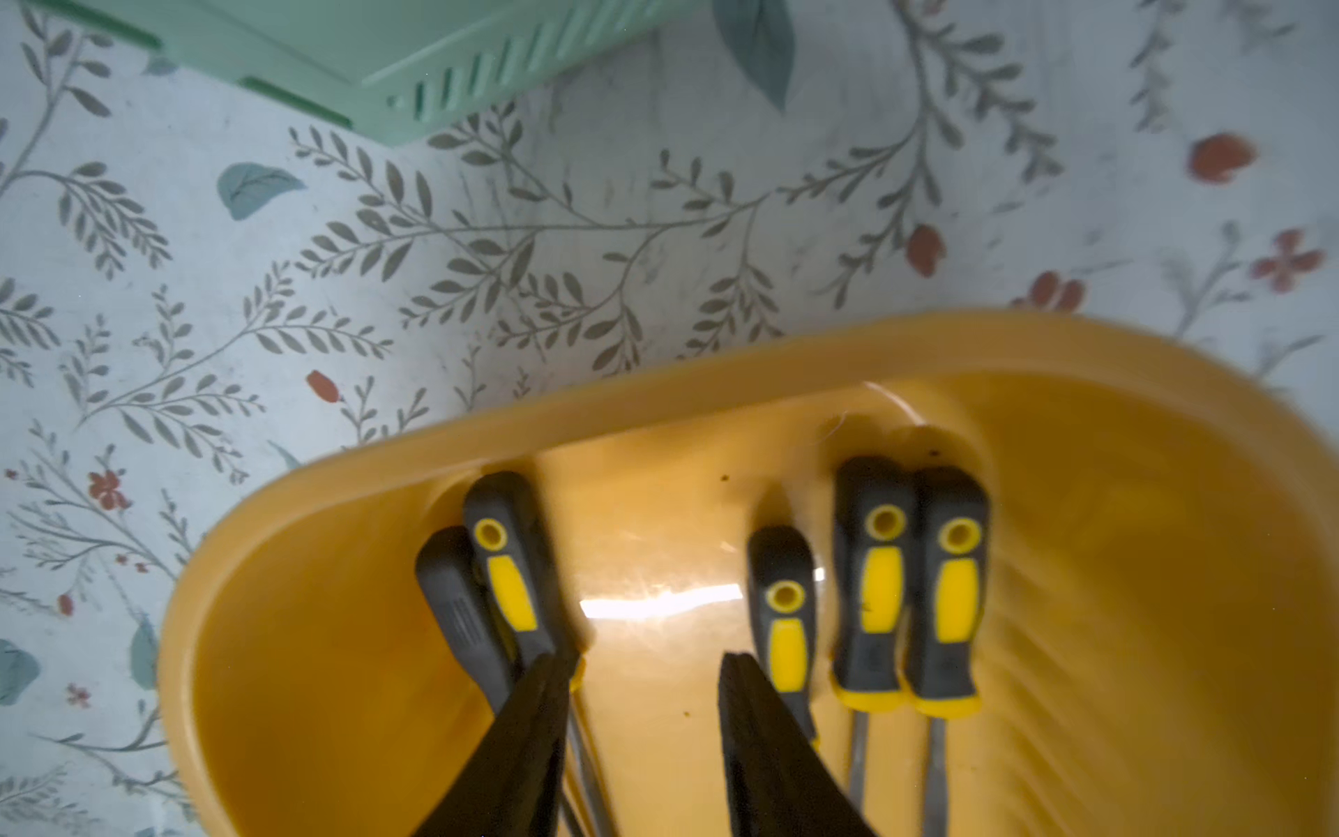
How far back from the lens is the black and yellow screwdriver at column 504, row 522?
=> 11.5 centimeters
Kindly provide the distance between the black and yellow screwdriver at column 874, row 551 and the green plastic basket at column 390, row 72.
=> 13.3 centimeters
